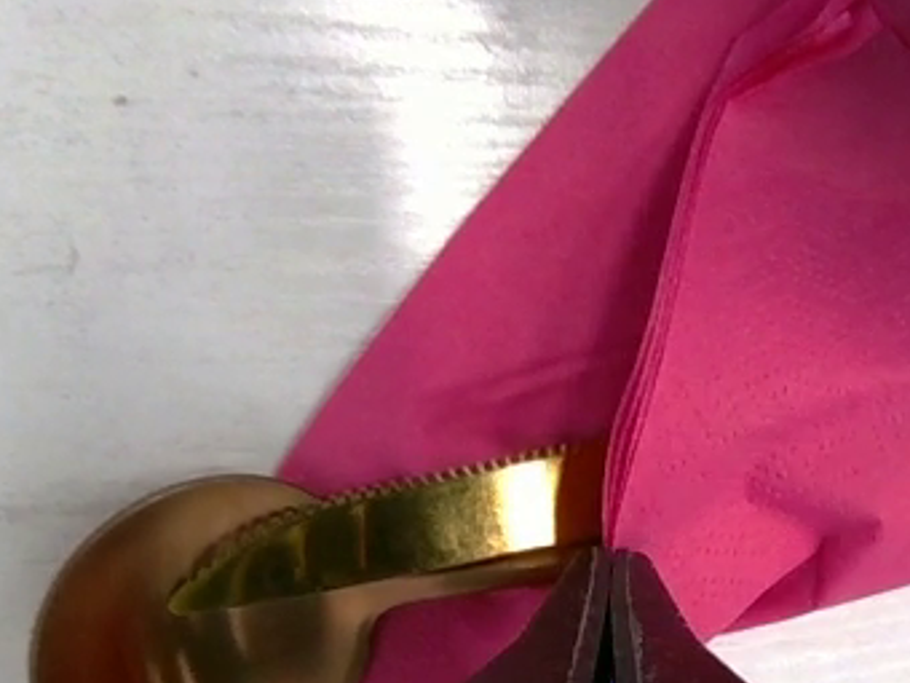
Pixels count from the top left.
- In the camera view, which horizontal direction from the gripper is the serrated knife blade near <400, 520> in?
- left
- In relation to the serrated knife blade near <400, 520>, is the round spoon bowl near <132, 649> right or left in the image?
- left
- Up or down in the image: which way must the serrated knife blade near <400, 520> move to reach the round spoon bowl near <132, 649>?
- down
